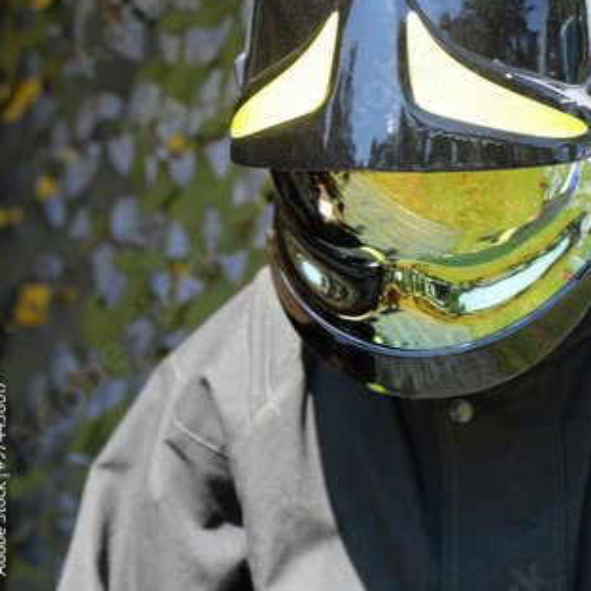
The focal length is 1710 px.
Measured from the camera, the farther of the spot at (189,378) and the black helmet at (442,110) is the spot at (189,378).
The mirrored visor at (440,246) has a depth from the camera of one hundred thirteen centimetres.
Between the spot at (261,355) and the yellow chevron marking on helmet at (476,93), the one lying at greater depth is the spot at (261,355).
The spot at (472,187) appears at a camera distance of one hundred twelve centimetres.
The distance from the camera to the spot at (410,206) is one hundred twelve centimetres.
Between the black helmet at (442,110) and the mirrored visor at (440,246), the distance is eleven centimetres.
